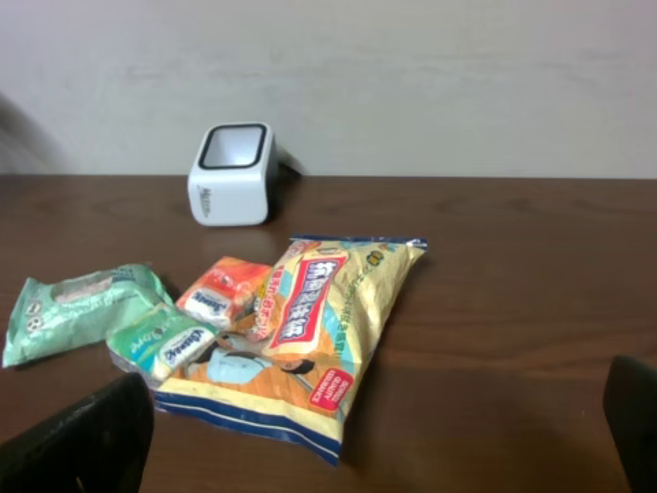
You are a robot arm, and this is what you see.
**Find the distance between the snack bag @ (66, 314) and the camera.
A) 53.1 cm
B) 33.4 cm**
B

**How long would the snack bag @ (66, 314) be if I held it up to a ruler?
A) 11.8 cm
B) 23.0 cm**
A

